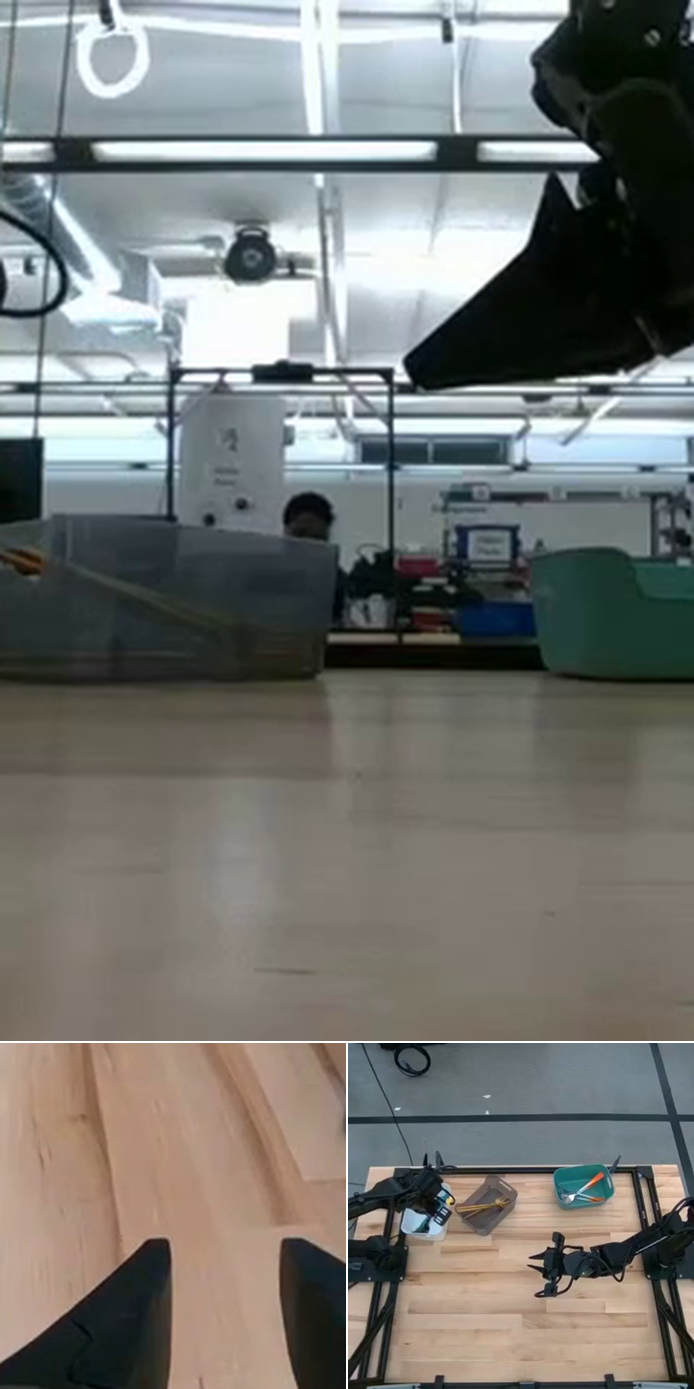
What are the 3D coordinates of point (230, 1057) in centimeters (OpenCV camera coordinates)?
(3.4, -9.3, 35.5)

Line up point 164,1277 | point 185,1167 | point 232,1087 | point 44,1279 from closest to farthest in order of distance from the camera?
point 164,1277 < point 44,1279 < point 185,1167 < point 232,1087

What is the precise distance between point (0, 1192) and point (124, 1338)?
21.2 cm

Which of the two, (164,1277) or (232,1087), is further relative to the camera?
(232,1087)

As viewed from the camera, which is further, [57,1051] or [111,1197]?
[57,1051]

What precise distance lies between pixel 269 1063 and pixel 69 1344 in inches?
12.31

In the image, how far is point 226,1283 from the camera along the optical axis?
0.255 metres

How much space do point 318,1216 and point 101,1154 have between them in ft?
0.344

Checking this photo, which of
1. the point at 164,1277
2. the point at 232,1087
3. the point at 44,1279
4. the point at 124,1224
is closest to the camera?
the point at 164,1277

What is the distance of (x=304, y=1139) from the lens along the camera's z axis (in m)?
0.318

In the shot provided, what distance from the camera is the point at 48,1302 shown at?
0.238m

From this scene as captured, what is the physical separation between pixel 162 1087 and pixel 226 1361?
0.157m

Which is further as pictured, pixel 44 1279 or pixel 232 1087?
pixel 232 1087

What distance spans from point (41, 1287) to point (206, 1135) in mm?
118

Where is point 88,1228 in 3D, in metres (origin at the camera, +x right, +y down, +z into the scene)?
(-0.036, 0.005, 0.263)

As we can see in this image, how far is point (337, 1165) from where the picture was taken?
12.16 inches

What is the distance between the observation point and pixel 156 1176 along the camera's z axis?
287 mm

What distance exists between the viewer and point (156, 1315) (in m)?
0.080

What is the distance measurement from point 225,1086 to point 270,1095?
26 millimetres

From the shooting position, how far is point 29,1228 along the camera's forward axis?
0.848 feet

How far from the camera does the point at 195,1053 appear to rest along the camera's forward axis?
353 millimetres

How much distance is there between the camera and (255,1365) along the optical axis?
0.234 metres

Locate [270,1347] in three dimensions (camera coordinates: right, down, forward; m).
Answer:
(0.037, 0.049, 0.239)
